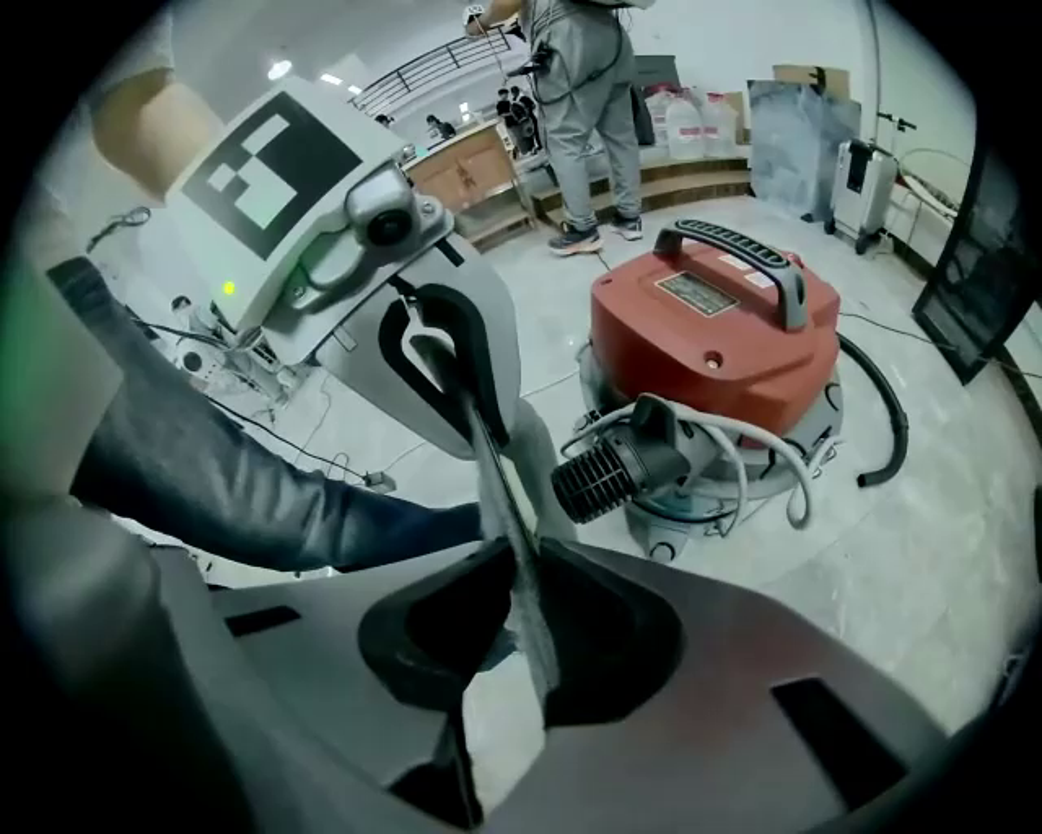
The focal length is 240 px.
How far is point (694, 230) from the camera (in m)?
0.15
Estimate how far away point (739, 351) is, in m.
0.12
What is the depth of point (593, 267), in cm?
100.6
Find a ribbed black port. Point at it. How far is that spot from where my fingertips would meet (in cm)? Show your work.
Where the fingertips would meet: at (511, 534), depth ≈ 10.7 cm
Ribbed black port: at (591, 484), depth ≈ 16.0 cm
Ahead = object depth - fingertip depth = 16.0 - 10.7 = 5.3 cm
Right of the fingertips ≈ 5.1 cm
Down from the fingertips ≈ -0.9 cm
Straight-line distance = √(ahead² + right² + down²) = √(5.3² + 5.1² + (-0.9)²) = 7.4 cm
